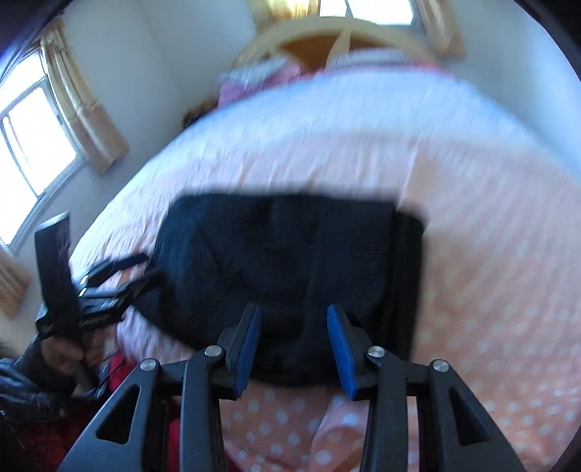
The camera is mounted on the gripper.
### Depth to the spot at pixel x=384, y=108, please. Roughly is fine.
429 millimeters.

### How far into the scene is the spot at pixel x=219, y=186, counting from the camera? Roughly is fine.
365 millimeters.

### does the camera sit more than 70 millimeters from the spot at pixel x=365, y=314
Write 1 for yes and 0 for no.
1

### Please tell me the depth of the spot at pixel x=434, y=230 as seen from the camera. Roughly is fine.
166 millimeters.

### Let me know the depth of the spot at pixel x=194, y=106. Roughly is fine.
1474 millimeters.

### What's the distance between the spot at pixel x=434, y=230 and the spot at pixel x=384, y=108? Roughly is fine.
431 millimeters.

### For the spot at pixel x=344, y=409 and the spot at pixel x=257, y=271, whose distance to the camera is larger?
The spot at pixel x=257, y=271.

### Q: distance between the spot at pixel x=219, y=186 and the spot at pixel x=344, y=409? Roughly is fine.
367 millimeters.

